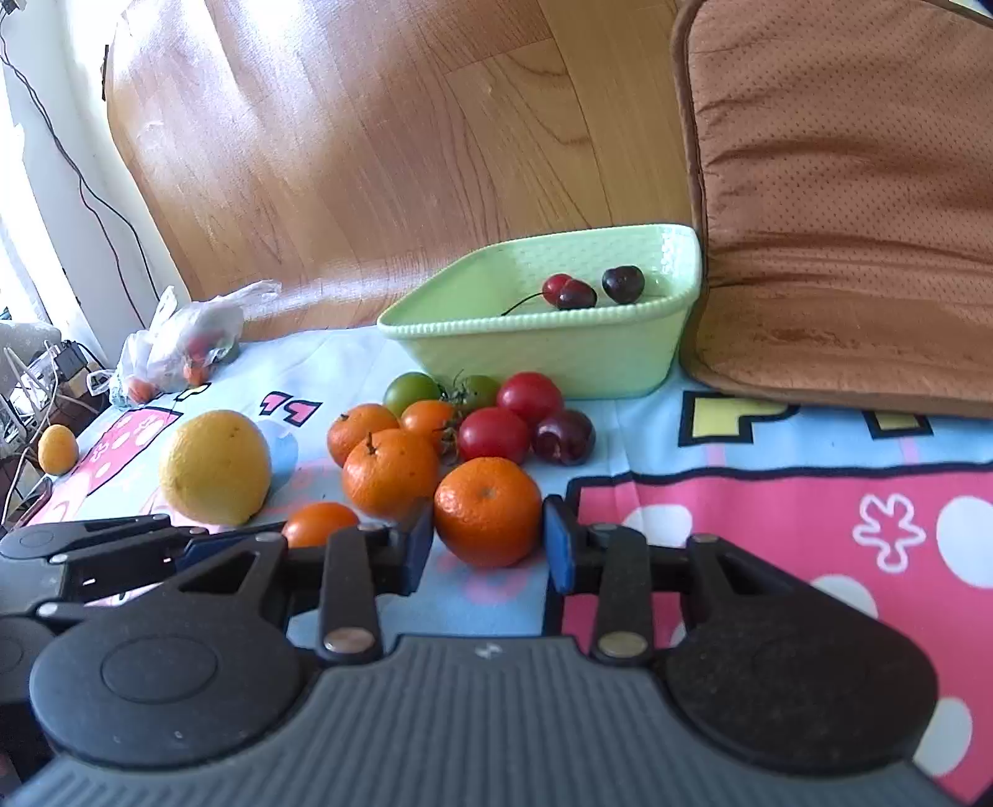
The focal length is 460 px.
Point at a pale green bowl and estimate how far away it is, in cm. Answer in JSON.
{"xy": [559, 348], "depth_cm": 20.3}
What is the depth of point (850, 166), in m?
0.198
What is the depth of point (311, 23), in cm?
27.9
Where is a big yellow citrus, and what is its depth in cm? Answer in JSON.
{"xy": [215, 467], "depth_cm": 19.4}
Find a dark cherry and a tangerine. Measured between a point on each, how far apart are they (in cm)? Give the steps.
Dark cherry: pixel (563, 436), depth ≈ 18.2 cm
Tangerine: pixel (489, 511), depth ≈ 12.9 cm
Gap across the image ≈ 3.4 cm
Depth gap = 18.2 - 12.9 = 5.3 cm
Total distance = √(gap across the image² + depth gap²) = √(3.4² + 5.3²) = 6.3 cm
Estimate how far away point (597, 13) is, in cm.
21.7
